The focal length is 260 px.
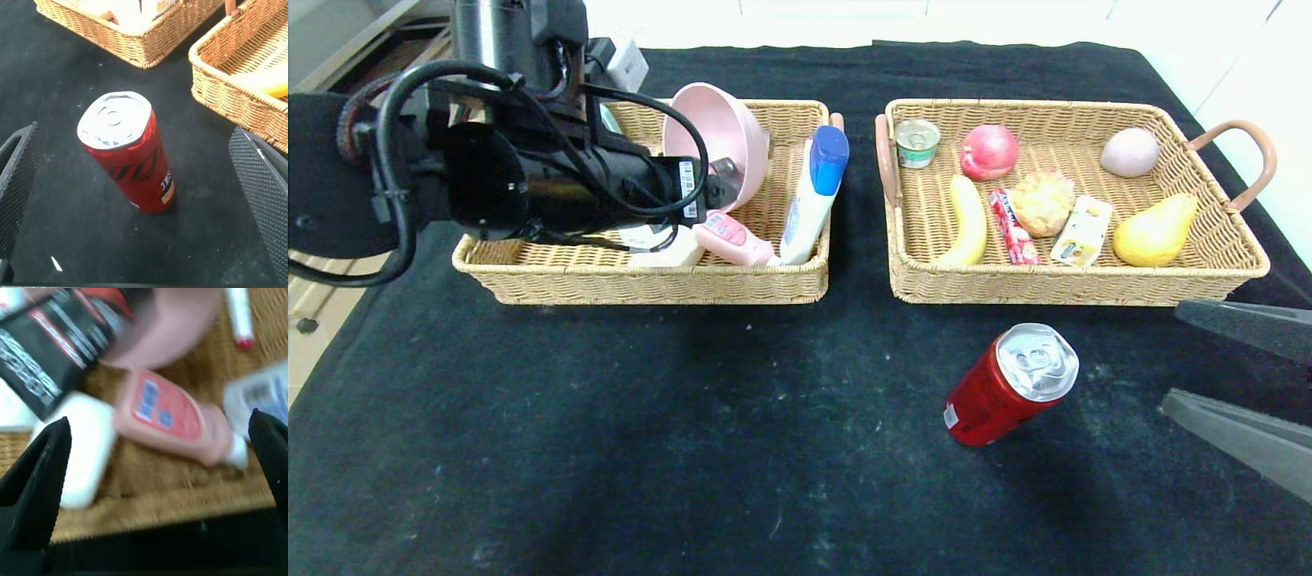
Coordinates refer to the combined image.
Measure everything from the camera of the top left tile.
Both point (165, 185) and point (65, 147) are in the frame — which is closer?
point (165, 185)

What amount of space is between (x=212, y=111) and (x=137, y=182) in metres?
0.177

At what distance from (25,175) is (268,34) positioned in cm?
40.7

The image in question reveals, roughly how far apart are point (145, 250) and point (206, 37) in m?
0.261

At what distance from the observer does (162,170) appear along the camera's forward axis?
23.5 cm

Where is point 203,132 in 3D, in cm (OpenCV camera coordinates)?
(7.4, -1.5, 34.0)

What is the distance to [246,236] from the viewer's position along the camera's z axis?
0.267m

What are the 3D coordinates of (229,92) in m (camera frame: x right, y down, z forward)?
(0.094, -0.058, 0.303)

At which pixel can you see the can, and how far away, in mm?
(130, 152), 187 mm

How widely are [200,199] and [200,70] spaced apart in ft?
0.493

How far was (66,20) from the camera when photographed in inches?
19.76

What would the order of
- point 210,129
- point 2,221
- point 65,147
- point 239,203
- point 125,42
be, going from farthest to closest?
point 125,42 > point 65,147 > point 210,129 > point 239,203 > point 2,221

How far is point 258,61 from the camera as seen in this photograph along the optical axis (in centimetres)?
37.3

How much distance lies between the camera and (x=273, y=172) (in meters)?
0.099

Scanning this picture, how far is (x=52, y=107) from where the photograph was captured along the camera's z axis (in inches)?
16.59

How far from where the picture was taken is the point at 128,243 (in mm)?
284

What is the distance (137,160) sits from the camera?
198mm
